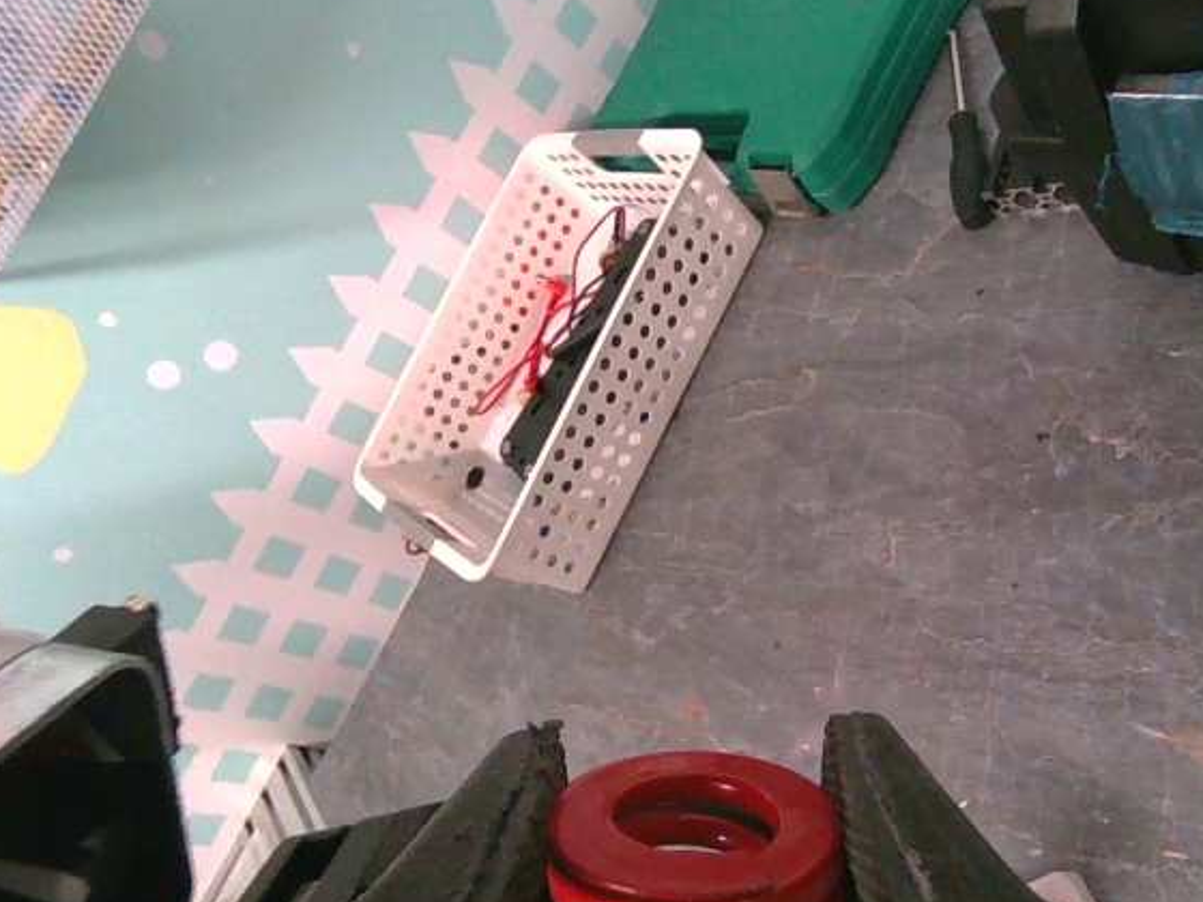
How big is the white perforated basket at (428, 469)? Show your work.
Real span ≈ 29.2 cm
Opposite edges: (451, 566), (668, 132)
Apparent span = √((668 - 451)² + (566 - 132)²) = 485 px
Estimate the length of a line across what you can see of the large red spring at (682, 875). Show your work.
Real span ≈ 2.7 cm
Opposite edges: (548, 875), (838, 875)
Apparent span = 838 - 548 = 290 px
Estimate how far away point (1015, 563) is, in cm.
36.3
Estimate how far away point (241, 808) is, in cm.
68.9
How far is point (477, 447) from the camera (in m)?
0.657
